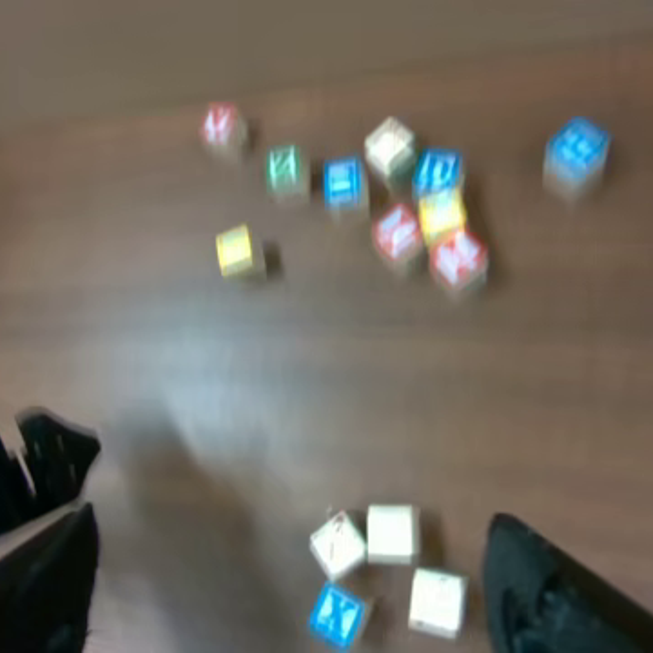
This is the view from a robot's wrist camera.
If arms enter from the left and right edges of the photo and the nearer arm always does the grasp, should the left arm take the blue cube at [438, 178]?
No.
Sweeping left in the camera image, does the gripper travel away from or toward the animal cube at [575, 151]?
Away from.
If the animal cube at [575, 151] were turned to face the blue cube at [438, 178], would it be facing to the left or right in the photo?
Left.
